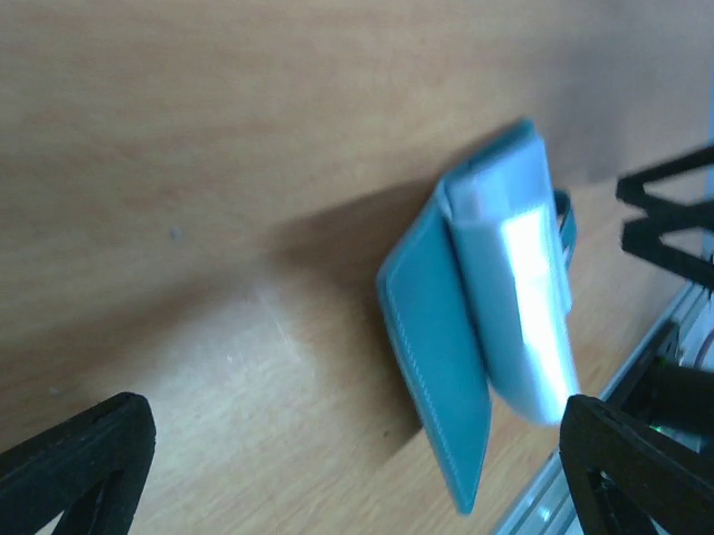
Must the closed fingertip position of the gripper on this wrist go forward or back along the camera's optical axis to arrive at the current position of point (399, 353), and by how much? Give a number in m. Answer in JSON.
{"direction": "forward", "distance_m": 0.040}

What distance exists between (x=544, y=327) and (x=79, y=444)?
14.7cm

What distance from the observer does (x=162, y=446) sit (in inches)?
4.45

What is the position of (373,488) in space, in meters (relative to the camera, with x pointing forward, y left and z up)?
(0.171, -0.008, -0.088)

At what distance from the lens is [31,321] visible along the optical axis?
3.61 inches

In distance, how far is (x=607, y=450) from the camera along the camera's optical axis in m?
0.08

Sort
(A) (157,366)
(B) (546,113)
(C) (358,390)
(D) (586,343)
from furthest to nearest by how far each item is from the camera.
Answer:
(D) (586,343)
(B) (546,113)
(C) (358,390)
(A) (157,366)

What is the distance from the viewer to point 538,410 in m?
0.17

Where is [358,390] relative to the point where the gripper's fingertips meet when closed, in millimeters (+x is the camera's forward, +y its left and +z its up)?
(65, -1, -13)

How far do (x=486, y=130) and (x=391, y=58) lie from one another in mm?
68

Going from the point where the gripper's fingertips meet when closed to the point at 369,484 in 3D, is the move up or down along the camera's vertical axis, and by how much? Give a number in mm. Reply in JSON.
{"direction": "down", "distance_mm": 52}

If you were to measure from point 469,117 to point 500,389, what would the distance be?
11.8cm

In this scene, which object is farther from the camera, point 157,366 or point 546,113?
point 546,113

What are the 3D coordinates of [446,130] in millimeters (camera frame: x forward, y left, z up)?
(182, -39, 56)

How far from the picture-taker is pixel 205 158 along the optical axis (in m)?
0.11

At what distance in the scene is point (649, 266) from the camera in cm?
40.9

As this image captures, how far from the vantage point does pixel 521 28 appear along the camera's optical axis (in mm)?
214

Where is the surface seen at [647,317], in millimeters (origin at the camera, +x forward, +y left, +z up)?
(418, -284, -51)

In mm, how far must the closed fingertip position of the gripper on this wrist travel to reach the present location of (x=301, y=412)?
53

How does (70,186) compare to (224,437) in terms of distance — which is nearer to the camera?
(70,186)

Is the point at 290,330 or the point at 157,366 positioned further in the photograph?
the point at 290,330

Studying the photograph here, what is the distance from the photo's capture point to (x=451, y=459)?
0.491 ft

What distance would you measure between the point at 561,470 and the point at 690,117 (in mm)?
401

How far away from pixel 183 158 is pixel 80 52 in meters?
0.03

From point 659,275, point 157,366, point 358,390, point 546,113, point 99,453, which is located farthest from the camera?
point 659,275

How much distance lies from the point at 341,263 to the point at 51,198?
84 mm

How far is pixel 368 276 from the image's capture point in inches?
6.24
